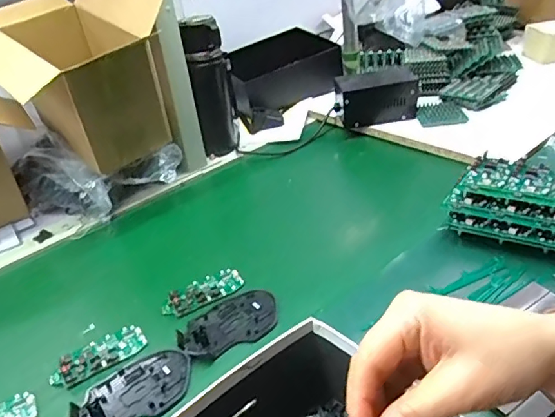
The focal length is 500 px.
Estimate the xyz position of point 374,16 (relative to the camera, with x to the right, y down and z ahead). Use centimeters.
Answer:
(20.7, -40.8, 106.6)

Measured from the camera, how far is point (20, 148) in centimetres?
83.8

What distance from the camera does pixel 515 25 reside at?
1319mm

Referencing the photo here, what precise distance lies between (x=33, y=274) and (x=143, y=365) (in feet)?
0.865

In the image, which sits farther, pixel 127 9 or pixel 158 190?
pixel 158 190

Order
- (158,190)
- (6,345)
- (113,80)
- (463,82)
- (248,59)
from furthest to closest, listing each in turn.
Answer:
(248,59) → (463,82) → (158,190) → (113,80) → (6,345)

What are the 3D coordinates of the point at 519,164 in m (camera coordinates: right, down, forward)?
(0.309, -0.056, 0.640)

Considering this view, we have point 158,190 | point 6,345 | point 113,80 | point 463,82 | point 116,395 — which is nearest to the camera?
point 116,395

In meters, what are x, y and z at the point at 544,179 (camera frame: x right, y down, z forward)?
(0.326, -0.035, 0.612)

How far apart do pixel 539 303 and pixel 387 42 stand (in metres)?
0.690

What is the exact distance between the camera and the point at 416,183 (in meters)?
0.775

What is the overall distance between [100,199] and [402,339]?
57.7cm

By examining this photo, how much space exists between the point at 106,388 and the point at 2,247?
0.353 metres

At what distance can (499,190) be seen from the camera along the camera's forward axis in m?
0.594

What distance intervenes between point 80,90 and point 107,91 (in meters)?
0.037

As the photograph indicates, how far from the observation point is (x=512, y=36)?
132.1 centimetres

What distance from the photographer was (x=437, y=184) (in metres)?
0.736

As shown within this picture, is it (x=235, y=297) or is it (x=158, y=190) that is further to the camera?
(x=158, y=190)

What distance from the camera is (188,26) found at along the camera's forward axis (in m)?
0.799

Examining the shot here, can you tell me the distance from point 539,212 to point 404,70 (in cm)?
48.0

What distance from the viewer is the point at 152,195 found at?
2.702ft

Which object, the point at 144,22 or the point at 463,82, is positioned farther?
the point at 463,82

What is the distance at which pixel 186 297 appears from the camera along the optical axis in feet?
1.932
